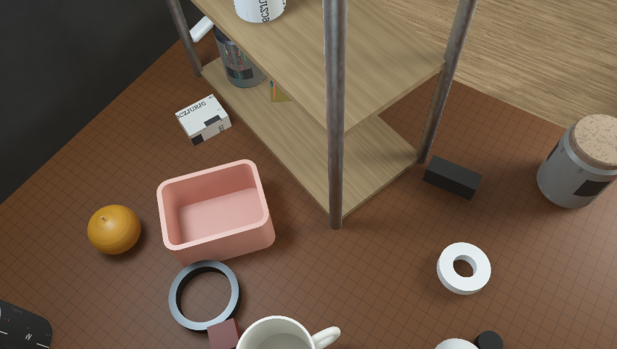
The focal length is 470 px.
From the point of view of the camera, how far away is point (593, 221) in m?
0.677

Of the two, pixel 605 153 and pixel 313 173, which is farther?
pixel 313 173

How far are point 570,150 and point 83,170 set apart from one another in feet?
2.395

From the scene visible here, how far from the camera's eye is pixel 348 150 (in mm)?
746

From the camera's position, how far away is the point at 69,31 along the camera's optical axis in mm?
860

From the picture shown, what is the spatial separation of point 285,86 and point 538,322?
44.7cm

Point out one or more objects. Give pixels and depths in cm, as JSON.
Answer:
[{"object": "box", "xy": [203, 119], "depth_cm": 76.6}, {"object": "jar", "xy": [580, 163], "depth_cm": 60.5}, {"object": "screwdriver", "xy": [201, 29], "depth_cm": 88.9}, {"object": "bin", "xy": [215, 213], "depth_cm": 71.2}]

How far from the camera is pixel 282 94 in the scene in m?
0.808

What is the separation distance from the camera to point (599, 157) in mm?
588

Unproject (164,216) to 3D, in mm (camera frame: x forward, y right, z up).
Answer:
(632, -195, -57)

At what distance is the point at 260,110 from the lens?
795 millimetres

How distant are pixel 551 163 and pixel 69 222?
71.9cm

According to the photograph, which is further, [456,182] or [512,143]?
[512,143]

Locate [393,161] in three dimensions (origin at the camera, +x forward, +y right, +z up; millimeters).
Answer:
(732, 134, 21)

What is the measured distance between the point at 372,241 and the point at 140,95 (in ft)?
1.601

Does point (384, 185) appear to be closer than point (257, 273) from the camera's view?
No

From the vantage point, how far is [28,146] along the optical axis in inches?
35.55

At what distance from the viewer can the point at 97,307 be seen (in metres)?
0.652
